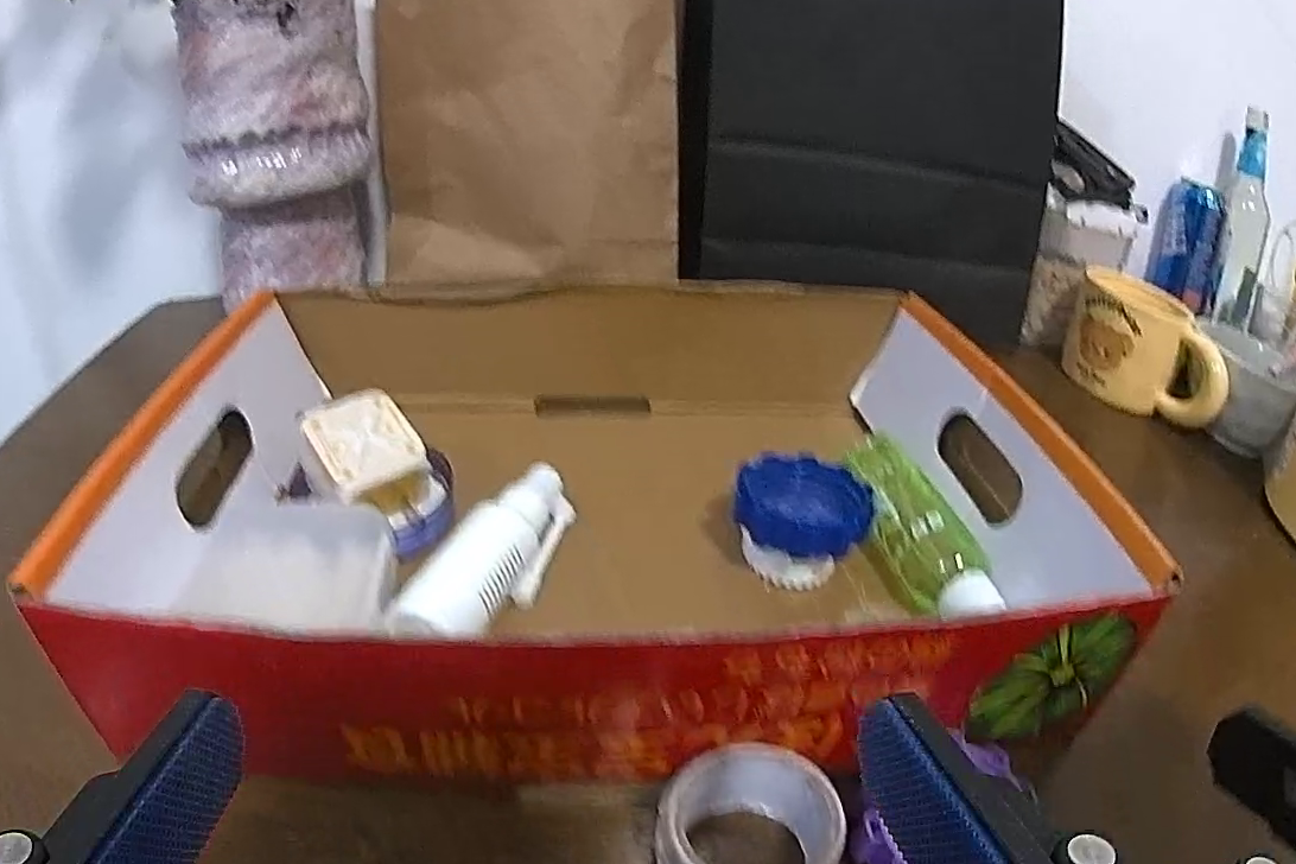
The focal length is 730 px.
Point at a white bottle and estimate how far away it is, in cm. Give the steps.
Pixel: (496, 556)
Opposite edges: (452, 533), (532, 601)
Span in pixels = √((532 - 452)² + (601 - 533)²) = 105 px
Real span ≈ 3.7 cm
Distance = focal length · real span / span in pixels = 730 · 3.7 / 105 = 25.7 cm
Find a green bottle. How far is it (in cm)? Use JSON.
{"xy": [932, 560], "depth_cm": 23.2}
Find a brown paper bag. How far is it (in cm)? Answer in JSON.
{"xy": [523, 57], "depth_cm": 41.6}
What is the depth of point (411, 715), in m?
0.165
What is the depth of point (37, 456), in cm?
34.3
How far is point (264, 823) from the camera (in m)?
0.178
